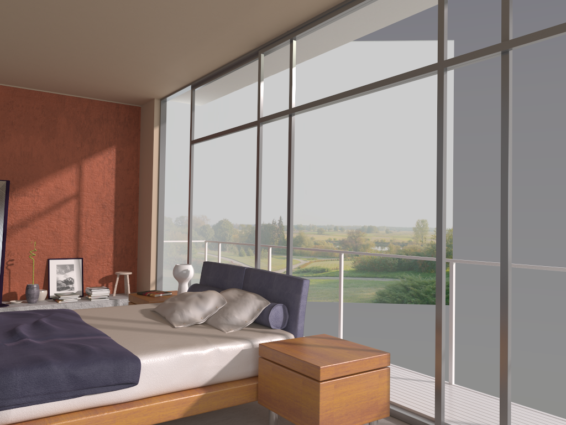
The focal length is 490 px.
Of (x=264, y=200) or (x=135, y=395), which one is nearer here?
(x=135, y=395)

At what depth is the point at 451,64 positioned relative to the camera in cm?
313

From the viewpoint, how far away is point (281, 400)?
9.76 ft

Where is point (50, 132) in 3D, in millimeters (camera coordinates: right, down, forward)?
(-3259, -1120, 6873)

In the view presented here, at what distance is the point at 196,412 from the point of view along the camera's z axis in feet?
9.76

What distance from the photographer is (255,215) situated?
78.9 ft

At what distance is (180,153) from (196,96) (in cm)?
1788

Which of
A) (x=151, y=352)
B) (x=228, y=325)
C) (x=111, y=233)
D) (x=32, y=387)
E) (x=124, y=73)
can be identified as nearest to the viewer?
(x=32, y=387)

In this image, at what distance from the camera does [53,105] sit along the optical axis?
690 cm

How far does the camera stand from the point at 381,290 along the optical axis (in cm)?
2351

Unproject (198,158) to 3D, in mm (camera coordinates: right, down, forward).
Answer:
(-4213, -2676, 24338)

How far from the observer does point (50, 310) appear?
4074mm

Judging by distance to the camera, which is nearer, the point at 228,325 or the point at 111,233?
the point at 228,325

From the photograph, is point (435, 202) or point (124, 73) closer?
point (124, 73)

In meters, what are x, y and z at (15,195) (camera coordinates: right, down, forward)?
(-3.61, -0.23, 6.61)

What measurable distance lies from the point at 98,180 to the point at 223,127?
687 inches

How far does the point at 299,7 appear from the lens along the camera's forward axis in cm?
410

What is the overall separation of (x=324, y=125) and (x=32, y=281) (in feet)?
62.3

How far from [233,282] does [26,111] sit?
430 centimetres

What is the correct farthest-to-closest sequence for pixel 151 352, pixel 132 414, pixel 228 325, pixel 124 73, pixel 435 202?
1. pixel 435 202
2. pixel 124 73
3. pixel 228 325
4. pixel 151 352
5. pixel 132 414

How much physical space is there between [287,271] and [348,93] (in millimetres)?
1712

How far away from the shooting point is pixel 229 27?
4534 millimetres

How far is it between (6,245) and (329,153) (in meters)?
18.6
